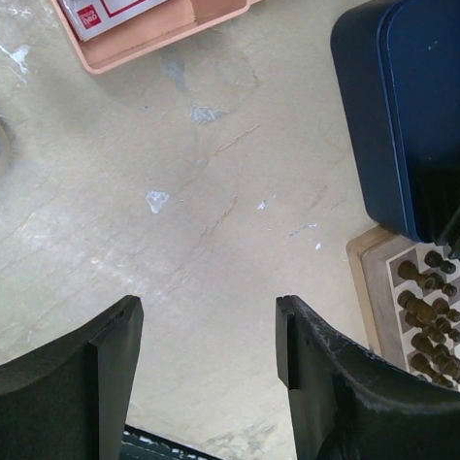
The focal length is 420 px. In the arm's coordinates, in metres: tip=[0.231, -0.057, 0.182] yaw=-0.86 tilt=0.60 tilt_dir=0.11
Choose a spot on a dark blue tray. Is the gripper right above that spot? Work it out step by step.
Dark blue tray: at (457, 64)
Where the gripper would land: (135, 192)
Offset right in the image: about 0.276 m
Offset up in the image: about 0.092 m
Image right, in the arm's axes = (cos(yaw), sin(yaw)) = (cos(-0.86), sin(-0.86)) = (0.652, -0.758)
Image up, in the arm's axes = (-sin(yaw), cos(yaw)) = (0.758, 0.652)
Move = offset right * image right + offset up * image up = 0.276 * (0.652, -0.758) + 0.092 * (0.758, 0.652) = (0.250, -0.149) m
New position = tip + move = (0.231, -0.057) + (0.250, -0.149) = (0.481, -0.206) m
Length of the move = sqrt(0.250^2 + (-0.149)^2) = 0.291 m
Lined up (within 0.02 m)? 0.291 >= 0.02, so no
